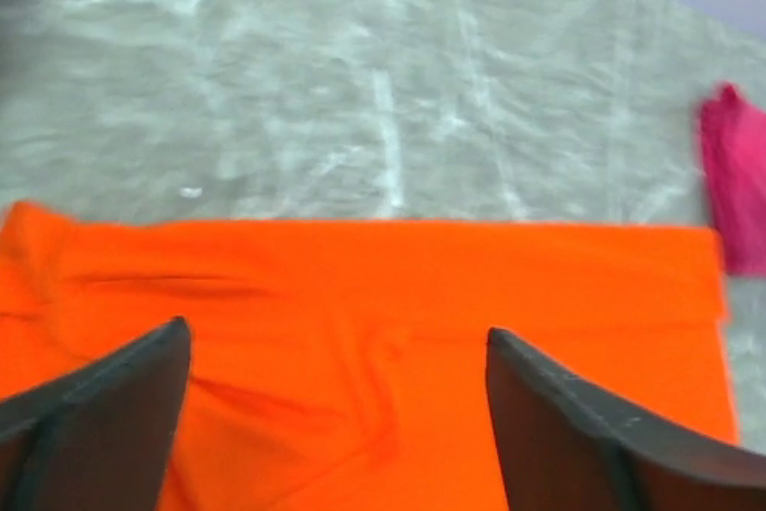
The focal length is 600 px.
Question: The gripper tips — how far from the orange cloth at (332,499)?
Answer: ~9.7 inches

